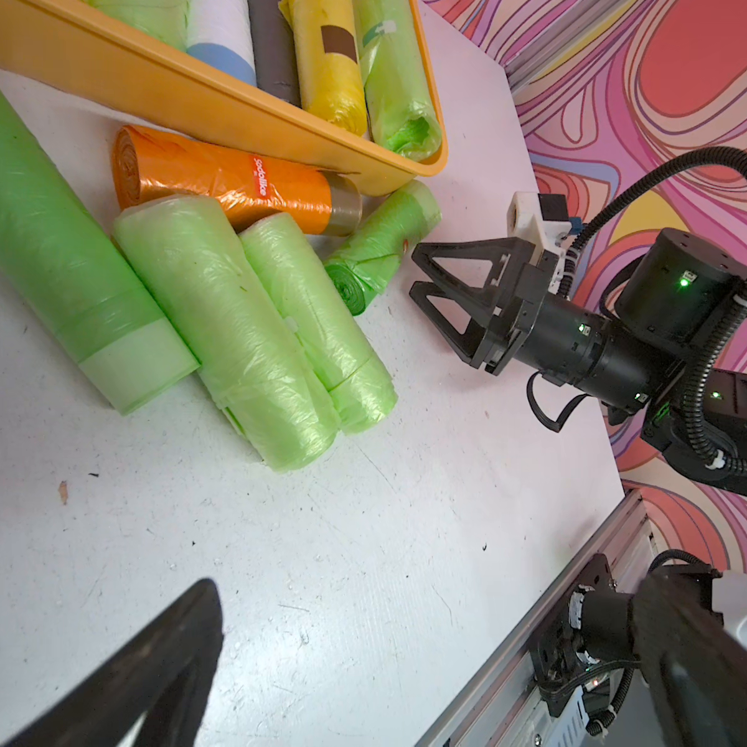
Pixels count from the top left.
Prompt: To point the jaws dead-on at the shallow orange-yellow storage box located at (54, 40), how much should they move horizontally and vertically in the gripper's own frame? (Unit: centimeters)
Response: Go 16 centimeters left and 13 centimeters up.

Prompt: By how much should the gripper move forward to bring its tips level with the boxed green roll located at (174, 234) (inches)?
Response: 6 inches.

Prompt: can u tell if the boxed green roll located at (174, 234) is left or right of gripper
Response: Pretty sure it's left.

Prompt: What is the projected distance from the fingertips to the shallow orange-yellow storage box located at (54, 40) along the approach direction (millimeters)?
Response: Roughly 164 millimeters ahead of the tips.

